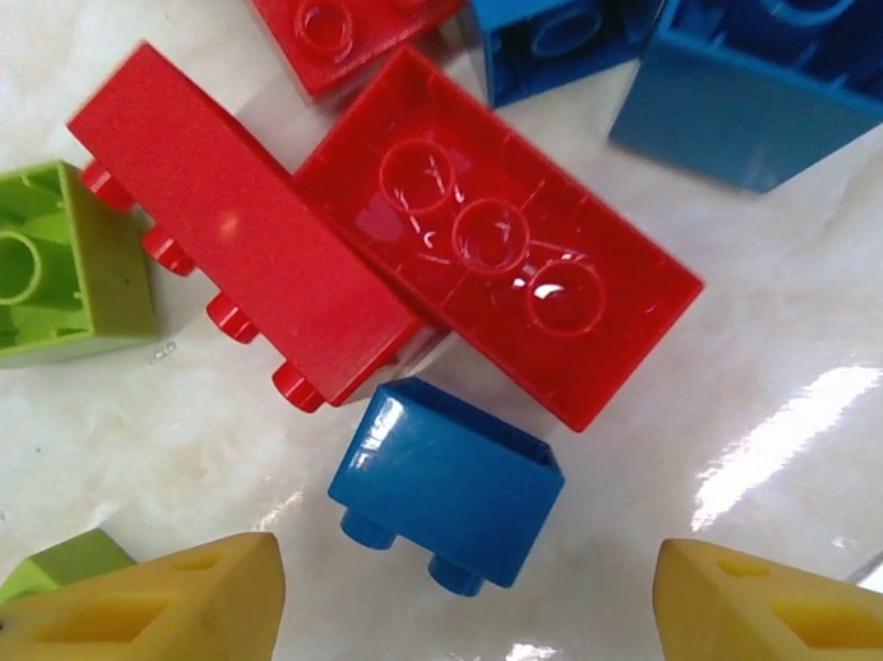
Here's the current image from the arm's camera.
Q1. Measure the gap from the fingertips to the blue brick near (x=545, y=34).
1: 9 cm 2: 23 cm 3: 14 cm
A1. 1: 9 cm

Q2. How far back from the lens is the blue lego near (x=437, y=473)?
1: 44 cm 2: 9 cm 3: 20 cm 4: 4 cm
A2. 2: 9 cm

Q3. Based on the hand-eye camera, up or down to aim at the blue lego near (x=437, y=473)?
1: up 2: down
A3. 1: up

